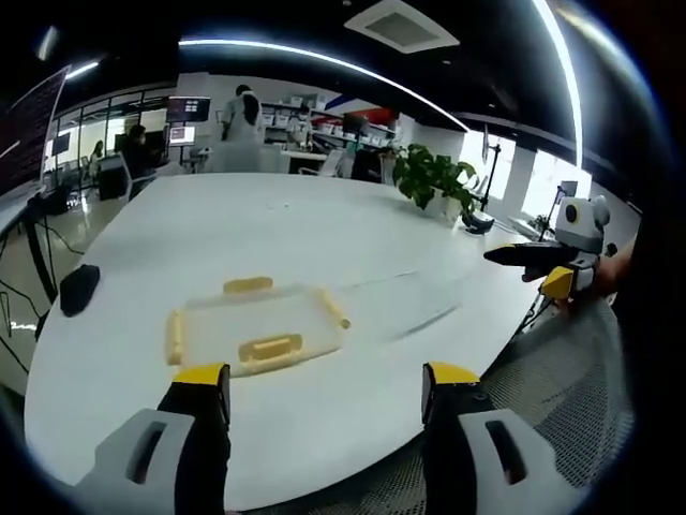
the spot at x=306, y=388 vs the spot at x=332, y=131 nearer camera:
spot at x=306, y=388
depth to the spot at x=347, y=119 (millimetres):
4073
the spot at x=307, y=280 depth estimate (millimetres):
334
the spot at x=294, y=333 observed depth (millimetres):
240
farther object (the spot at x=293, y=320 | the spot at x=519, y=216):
spot at x=519, y=216
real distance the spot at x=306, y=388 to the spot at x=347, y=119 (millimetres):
4936
